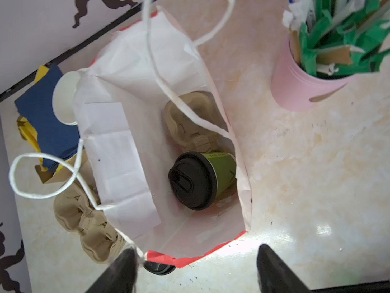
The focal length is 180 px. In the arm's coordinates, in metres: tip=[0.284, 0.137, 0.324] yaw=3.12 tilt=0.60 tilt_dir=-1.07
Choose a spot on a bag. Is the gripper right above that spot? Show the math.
Bag: at (122, 153)
Going straight down, the gripper lands at: (242, 180)
Offset right in the picture ≈ -0.122 m
Offset up in the picture ≈ 0.051 m
Picture right, in the arm's axes = (cos(yaw), sin(yaw)) = (cos(3.12), sin(3.12)) = (-1.000, 0.022)
Picture up, in the arm's axes = (-sin(yaw), cos(yaw)) = (-0.022, -1.000)
Move = offset right · picture right + offset up · picture up = -0.122 · (-1.000, 0.022) + 0.051 · (-0.022, -1.000) = (0.121, -0.054) m
Target = tip + move = (0.284, 0.137) + (0.121, -0.054) = (0.405, 0.083) m
Length of the move = √(0.121² + (-0.054)²) = 0.133 m
Lined up (within 0.02 m)? 0.133 ≥ 0.02, so no
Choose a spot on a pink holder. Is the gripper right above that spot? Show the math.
Pink holder: at (307, 85)
Going straight down, the gripper lands at: (242, 180)
Offset right in the picture ≈ 0.097 m
Offset up in the picture ≈ 0.137 m
Picture right, in the arm's axes = (cos(yaw), sin(yaw)) = (cos(3.12), sin(3.12)) = (-1.000, 0.022)
Picture up, in the arm's axes = (-sin(yaw), cos(yaw)) = (-0.022, -1.000)
Move = offset right · picture right + offset up · picture up = 0.097 · (-1.000, 0.022) + 0.137 · (-0.022, -1.000) = (-0.100, -0.135) m
Target = tip + move = (0.284, 0.137) + (-0.100, -0.135) = (0.184, 0.002) m
Length of the move = √((-0.100)² + (-0.135)²) = 0.168 m
Lined up (within 0.02 m)? 0.168 ≥ 0.02, so no
